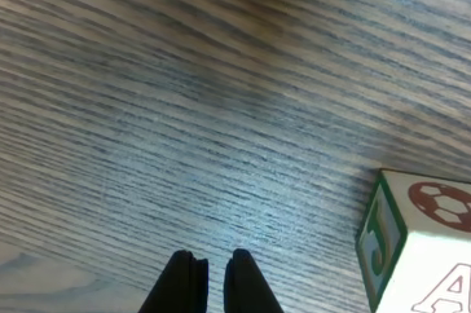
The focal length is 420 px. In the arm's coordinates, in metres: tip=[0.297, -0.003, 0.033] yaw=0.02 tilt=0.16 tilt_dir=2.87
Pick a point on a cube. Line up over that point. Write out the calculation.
Cube: at (448, 254)
Going straight down, the gripper lands at: (217, 180)
Gap right in the image ≈ 0.057 m
Gap up in the image ≈ 0.004 m
Image right, in the arm's axes = (cos(yaw), sin(yaw)) = (cos(0.02), sin(0.02)) = (1.000, 0.020)
Image up, in the arm's axes = (-sin(yaw), cos(yaw)) = (-0.020, 1.000)
Move = gap right * image right + gap up * image up = 0.057 * (1.000, 0.020) + 0.004 * (-0.020, 1.000) = (0.057, 0.005) m
Goal = tip + move = (0.297, -0.003) + (0.057, 0.005) = (0.354, 0.002) m
Length of the move = sqrt(0.057^2 + 0.005^2) = 0.057 m
Lined up before the move (within 0.02 m)? 0.057 >= 0.02, so no
